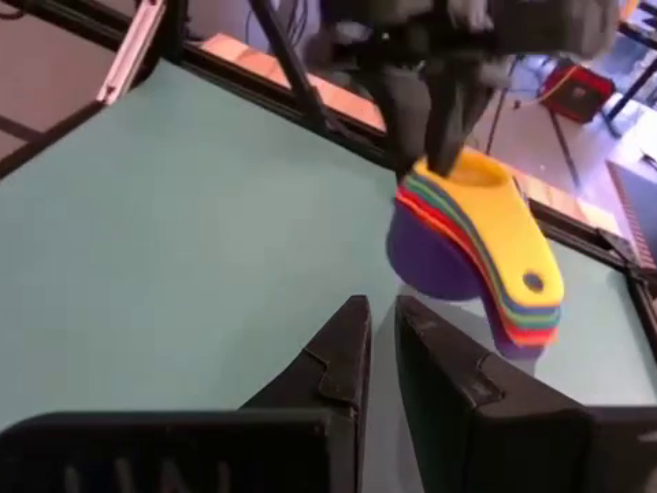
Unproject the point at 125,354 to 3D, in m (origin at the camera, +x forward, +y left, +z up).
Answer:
(0.343, 0.153, -0.081)

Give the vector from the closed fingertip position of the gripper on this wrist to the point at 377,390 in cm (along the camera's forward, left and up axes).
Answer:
(28.1, -2.7, -10.9)

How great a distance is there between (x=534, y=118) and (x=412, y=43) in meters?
3.687

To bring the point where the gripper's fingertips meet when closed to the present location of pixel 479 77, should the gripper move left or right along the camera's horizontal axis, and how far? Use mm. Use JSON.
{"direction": "right", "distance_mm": 68}

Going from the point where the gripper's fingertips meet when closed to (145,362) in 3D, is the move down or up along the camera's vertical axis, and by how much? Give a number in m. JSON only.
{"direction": "down", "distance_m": 0.070}

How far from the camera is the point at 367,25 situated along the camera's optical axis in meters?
0.219

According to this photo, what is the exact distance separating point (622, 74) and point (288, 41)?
4.367m

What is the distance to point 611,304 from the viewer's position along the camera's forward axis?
590 mm

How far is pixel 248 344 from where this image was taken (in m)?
0.381

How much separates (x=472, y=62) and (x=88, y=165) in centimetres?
38.9

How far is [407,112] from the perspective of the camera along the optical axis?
28.7 cm

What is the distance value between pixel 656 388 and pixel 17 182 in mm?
713

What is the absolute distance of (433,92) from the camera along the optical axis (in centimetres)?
26.1

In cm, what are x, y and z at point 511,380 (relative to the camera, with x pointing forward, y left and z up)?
(6.5, -2.7, -2.0)

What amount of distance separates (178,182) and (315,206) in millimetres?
154

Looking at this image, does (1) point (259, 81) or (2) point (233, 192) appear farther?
(1) point (259, 81)

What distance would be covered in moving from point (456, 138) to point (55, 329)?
1.034 feet

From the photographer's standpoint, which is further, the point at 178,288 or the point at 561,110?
the point at 561,110

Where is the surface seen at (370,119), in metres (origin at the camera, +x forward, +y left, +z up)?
(0.720, -0.069, 0.206)

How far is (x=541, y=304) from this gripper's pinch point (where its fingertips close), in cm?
13.0

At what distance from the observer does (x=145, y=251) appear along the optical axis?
1.345ft

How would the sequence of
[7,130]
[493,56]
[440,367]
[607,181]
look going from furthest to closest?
1. [607,181]
2. [7,130]
3. [493,56]
4. [440,367]

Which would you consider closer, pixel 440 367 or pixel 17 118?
pixel 440 367

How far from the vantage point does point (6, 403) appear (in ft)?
0.975

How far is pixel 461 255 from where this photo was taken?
0.249m

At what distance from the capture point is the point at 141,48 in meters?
0.543

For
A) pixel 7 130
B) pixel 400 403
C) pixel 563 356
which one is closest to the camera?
pixel 400 403
